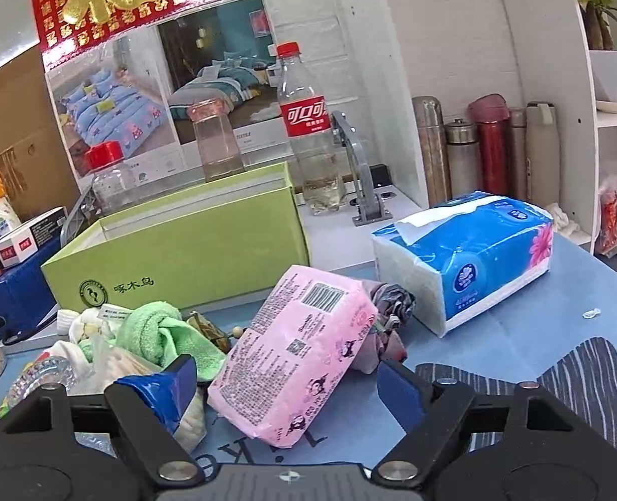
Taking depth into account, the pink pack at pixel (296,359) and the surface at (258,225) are 16 centimeters apart.
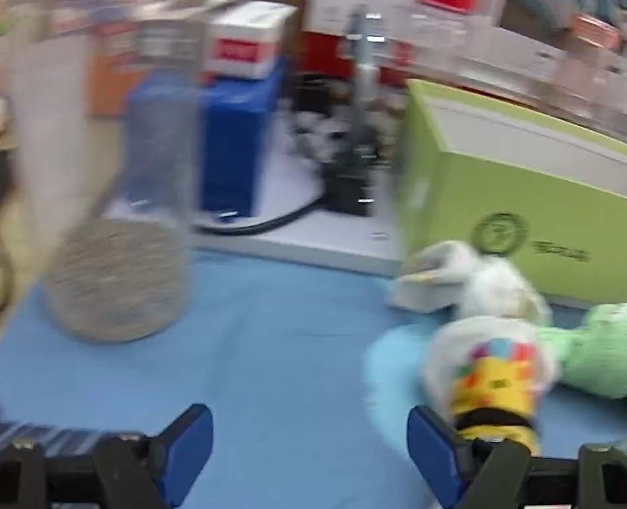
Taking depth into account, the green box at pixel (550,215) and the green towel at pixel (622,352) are 10 centimeters apart.
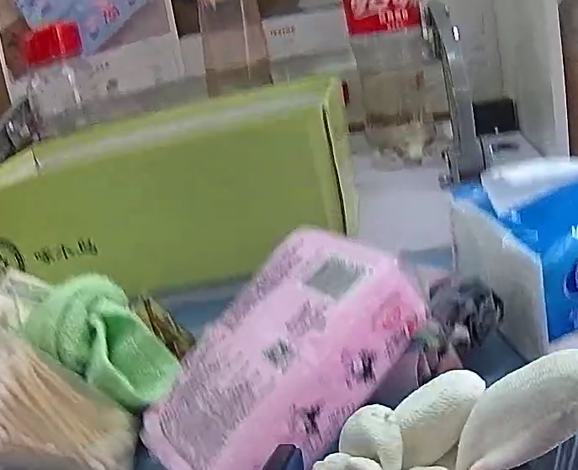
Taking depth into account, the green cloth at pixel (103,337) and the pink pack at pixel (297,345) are 12 centimeters apart.
